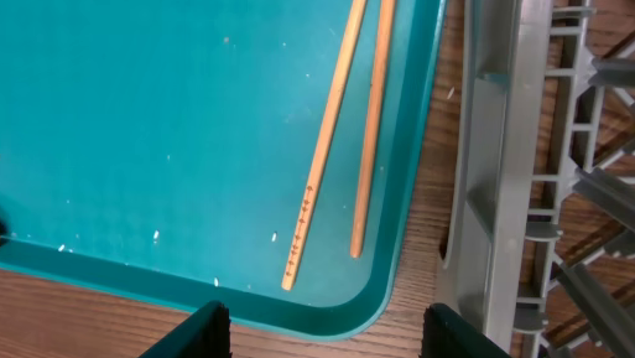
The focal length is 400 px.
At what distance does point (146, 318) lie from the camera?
0.303 meters

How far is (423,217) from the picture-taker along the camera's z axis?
0.237 meters

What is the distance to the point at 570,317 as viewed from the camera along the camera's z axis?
0.232m

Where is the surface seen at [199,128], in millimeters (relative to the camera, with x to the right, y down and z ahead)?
(-72, -31, 249)

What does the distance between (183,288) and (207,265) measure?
0.023m

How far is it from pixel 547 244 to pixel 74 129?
0.297 meters

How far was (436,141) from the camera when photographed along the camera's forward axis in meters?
0.223

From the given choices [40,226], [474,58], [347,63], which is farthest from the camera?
[40,226]

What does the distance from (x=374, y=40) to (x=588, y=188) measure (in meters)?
0.129

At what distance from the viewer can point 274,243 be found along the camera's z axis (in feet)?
0.854

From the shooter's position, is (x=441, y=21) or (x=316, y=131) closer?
(x=441, y=21)

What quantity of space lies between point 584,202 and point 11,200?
37.7 centimetres

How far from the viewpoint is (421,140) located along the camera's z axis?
0.692ft

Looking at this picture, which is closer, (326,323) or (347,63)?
(347,63)

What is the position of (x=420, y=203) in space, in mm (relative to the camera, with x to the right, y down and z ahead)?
(60, 15, 235)

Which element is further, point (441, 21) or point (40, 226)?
point (40, 226)

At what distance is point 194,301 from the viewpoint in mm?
271

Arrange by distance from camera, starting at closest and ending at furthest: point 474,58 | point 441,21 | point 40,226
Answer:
1. point 474,58
2. point 441,21
3. point 40,226

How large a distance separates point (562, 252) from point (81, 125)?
1.006 ft

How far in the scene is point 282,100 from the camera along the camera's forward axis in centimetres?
23.4

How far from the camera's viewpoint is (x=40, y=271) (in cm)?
28.8

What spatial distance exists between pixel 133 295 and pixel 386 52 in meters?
0.229

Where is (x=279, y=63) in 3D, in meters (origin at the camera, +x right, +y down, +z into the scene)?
(-0.022, -0.065, 0.228)
